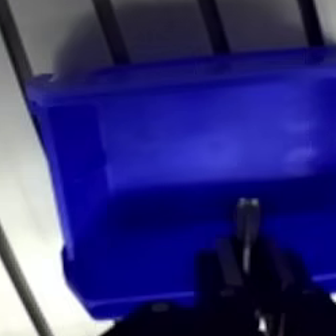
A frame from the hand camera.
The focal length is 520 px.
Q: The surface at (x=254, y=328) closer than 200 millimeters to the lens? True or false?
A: true
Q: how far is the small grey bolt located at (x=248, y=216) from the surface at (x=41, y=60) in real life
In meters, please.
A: 0.147 meters
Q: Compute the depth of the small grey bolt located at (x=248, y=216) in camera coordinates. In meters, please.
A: 0.171 meters
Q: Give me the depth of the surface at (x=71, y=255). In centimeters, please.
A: 25.5 centimeters
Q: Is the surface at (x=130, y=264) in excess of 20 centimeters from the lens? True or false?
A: true
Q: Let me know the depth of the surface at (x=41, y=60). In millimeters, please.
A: 260 millimeters
